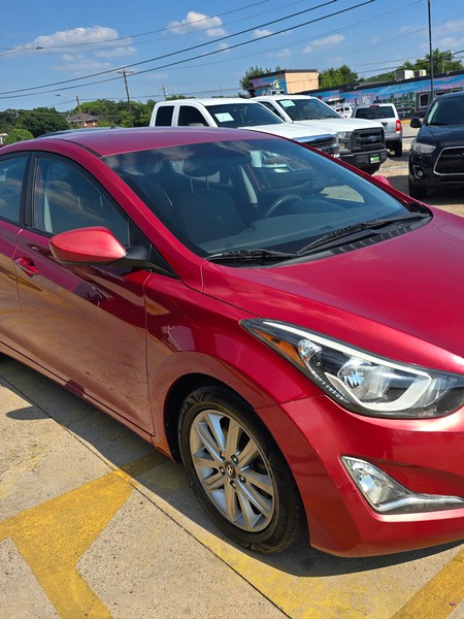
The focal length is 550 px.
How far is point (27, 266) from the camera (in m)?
2.59
